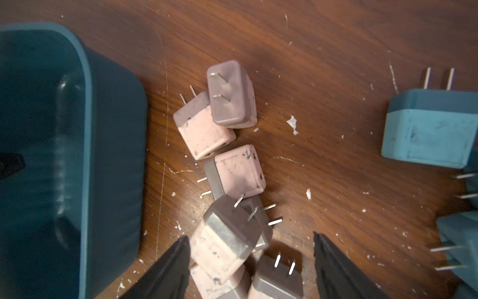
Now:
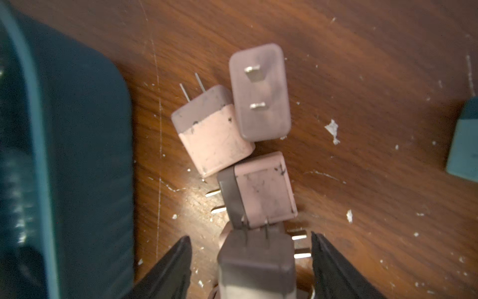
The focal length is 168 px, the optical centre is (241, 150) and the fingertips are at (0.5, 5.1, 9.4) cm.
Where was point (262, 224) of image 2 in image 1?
[237, 198]
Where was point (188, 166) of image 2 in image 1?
[185, 153]
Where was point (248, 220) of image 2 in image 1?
[225, 195]
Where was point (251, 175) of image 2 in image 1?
[226, 160]
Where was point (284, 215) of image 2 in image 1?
[252, 190]
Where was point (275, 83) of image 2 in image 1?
[234, 85]
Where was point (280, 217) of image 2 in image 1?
[249, 191]
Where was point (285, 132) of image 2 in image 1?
[245, 120]
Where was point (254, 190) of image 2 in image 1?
[228, 171]
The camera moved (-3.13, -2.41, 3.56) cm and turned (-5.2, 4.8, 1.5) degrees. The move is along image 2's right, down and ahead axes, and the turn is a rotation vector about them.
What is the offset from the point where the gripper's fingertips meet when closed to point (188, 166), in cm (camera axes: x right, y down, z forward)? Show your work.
In image 1: (185, 153)
Lens distortion: small
With the camera's turn undone = (185, 153) rotated by (5.2, -4.8, -1.5) degrees = (169, 139)
Parallax in y = 139 - 166 = -27 px
Pixels from centre = 139 - 150 = -11 px
Depth = (focal length × move down - pixels from centre × move ahead) / parallax = (168 × (-2.41) - (-11) × 3.56) / (-27) = (-404.88 - (-39.16)) / (-27) = -365.72 / (-27) = 13.5 cm
Right of the camera = (x - centre x) × depth / focal length = (188 - 241) × 13.5 / 168 = -4.3 cm
Down from the camera = (y - centre y) × depth / focal length = (166 - 150) × 13.5 / 168 = 1.3 cm
Offset = (right, down, depth) - fingertips = (-4.3, 1.3, 13.5) - (0.5, 5.1, 9.4) = (-4.8, -3.8, 4.1) cm
Between the fingers? no
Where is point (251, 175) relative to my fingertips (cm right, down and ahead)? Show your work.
In image 1: (226, 160)
Lens distortion: small
With the camera's turn undone = (226, 160) rotated by (5.2, -4.8, -1.5) degrees = (212, 145)
Parallax in x = 212 - 251 = -39 px
Pixels from centre = 212 - 241 = -29 px
Depth = (focal length × move right - pixels from centre × move ahead) / parallax = (168 × (-3.13) - (-29) × 3.56) / (-39) = (-525.84 - (-103.24)) / (-39) = -422.6 / (-39) = 10.8 cm
Right of the camera = (x - centre x) × depth / focal length = (251 - 241) × 10.8 / 168 = 0.6 cm
Down from the camera = (y - centre y) × depth / focal length = (175 - 150) × 10.8 / 168 = 1.6 cm
Offset = (right, down, depth) - fingertips = (0.6, 1.6, 10.8) - (0.5, 5.1, 9.4) = (0.1, -3.5, 1.4) cm
Between the fingers? no
